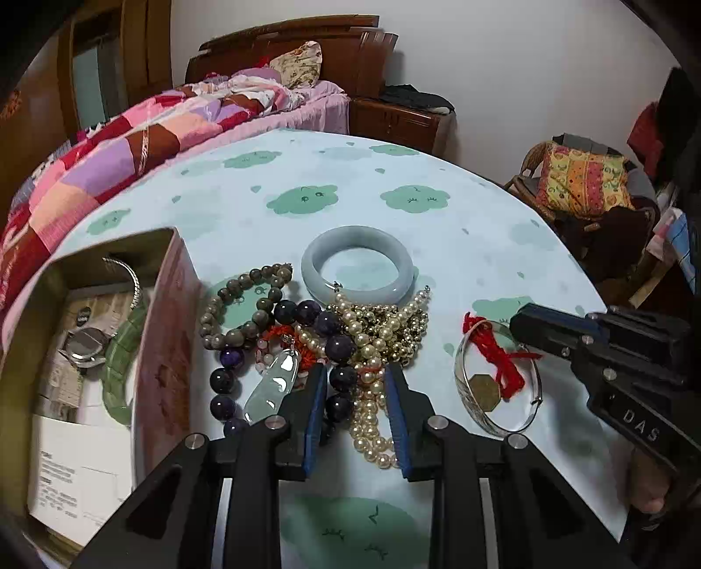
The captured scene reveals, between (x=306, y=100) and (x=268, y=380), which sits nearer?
(x=268, y=380)

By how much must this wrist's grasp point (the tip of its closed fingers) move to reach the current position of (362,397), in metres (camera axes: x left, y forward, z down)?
(-0.005, -0.006, 0.011)

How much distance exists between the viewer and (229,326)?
0.148 m

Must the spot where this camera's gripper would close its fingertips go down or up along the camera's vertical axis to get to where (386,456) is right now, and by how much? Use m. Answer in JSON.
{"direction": "down", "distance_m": 0.036}

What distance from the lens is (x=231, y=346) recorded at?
0.129 metres

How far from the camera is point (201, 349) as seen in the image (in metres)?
0.136

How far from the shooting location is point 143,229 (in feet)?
0.636

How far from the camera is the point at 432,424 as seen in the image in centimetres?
7.3

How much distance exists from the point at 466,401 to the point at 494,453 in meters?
0.070

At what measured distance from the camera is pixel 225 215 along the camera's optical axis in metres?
0.212

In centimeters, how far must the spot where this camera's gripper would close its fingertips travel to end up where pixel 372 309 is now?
3.6

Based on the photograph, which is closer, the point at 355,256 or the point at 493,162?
the point at 355,256

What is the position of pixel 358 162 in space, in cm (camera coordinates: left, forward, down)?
(-0.5, 28.1, -16.0)

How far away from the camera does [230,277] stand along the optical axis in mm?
172

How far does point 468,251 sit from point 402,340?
0.111 m

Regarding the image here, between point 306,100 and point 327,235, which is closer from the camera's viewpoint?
point 327,235

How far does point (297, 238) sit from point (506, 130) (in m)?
1.762

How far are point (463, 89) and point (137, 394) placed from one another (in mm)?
1894

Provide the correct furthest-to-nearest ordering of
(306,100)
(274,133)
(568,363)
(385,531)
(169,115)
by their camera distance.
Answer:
(306,100)
(169,115)
(274,133)
(568,363)
(385,531)

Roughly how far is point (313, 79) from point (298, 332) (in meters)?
1.680

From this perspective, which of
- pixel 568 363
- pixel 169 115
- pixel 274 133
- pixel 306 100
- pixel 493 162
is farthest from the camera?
pixel 493 162

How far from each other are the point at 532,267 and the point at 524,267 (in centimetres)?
1.1

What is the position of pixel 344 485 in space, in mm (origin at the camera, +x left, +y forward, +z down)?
(4, 101, 82)

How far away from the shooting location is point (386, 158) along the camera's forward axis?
294 mm

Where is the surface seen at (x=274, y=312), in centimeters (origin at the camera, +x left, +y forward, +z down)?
(4.3, 14.2, 0.6)

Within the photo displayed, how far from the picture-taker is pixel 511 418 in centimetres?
12.1

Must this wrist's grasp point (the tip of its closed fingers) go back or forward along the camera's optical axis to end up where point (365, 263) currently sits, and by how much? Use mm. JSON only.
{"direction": "forward", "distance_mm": 58}
